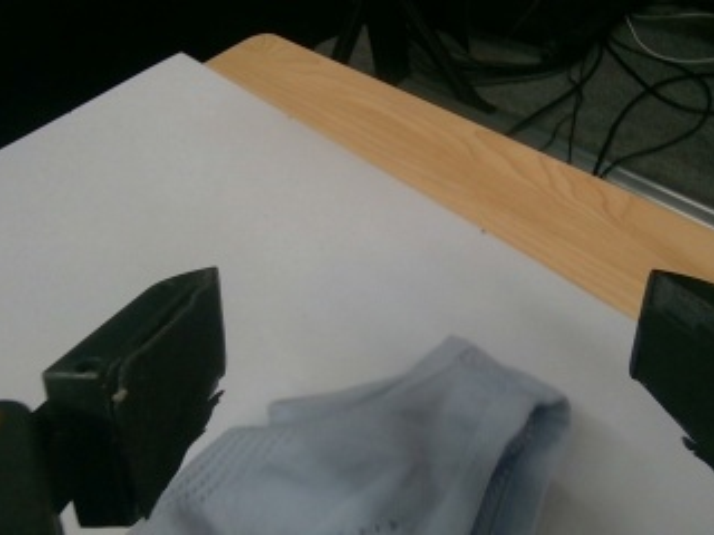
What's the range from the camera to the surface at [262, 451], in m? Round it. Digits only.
0.21
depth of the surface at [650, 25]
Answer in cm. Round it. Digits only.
153
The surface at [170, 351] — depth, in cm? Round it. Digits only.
7
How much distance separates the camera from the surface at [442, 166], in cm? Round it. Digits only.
36
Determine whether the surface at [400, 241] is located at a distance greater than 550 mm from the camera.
No
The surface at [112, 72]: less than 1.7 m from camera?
Yes
